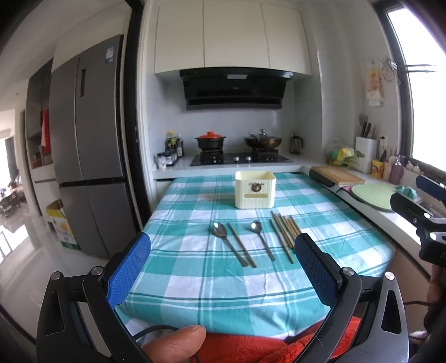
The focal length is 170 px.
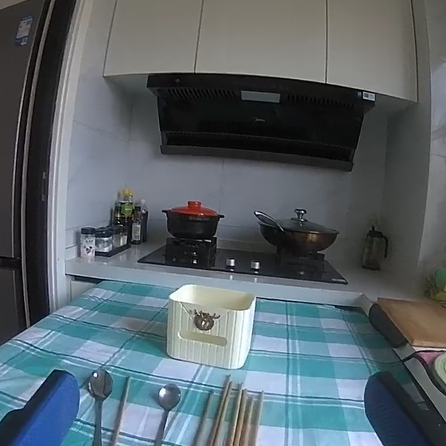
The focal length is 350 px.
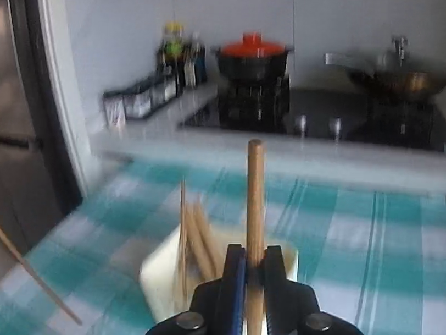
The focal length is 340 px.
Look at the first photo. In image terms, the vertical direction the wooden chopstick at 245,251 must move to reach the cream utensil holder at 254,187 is up.
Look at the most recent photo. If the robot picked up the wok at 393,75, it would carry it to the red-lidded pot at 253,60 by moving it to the left in the frame.
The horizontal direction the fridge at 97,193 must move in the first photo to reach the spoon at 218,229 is right.
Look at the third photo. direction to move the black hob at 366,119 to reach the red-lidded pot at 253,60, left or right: left
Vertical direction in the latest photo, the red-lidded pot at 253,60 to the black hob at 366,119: down.
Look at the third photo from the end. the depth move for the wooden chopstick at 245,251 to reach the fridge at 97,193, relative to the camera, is farther
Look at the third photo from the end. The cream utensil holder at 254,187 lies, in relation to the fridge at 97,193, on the right side of it in the image.
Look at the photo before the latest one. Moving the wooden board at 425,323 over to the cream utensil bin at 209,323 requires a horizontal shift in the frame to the left.
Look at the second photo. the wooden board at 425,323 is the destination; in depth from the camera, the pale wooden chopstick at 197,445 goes farther
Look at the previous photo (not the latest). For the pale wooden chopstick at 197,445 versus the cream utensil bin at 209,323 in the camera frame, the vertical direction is down.
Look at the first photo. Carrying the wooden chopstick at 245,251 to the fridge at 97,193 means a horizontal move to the left in the frame.
